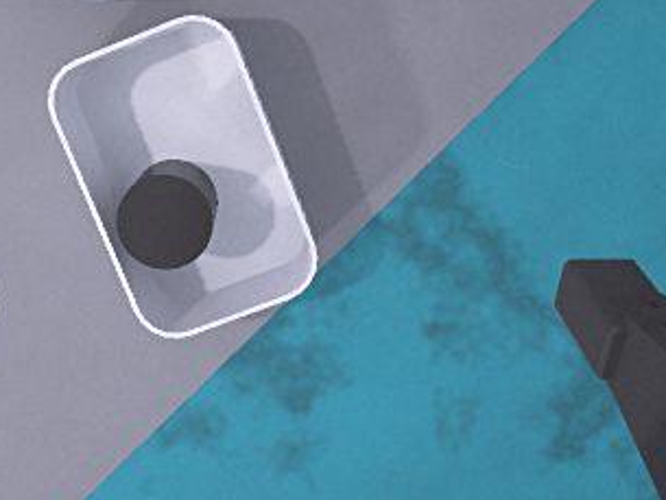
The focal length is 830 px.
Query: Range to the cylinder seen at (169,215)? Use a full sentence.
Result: The range from the camera to the cylinder seen at (169,215) is 13.6 inches.
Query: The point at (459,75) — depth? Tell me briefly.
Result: The point at (459,75) is at a depth of 15.3 inches.
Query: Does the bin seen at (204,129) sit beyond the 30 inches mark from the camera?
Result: No.
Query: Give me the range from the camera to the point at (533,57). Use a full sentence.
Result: The z-distance from the camera to the point at (533,57) is 15.3 inches.
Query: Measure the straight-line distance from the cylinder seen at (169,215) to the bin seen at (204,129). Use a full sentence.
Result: Measured in 3D, the distance from the cylinder seen at (169,215) to the bin seen at (204,129) is 2.2 inches.
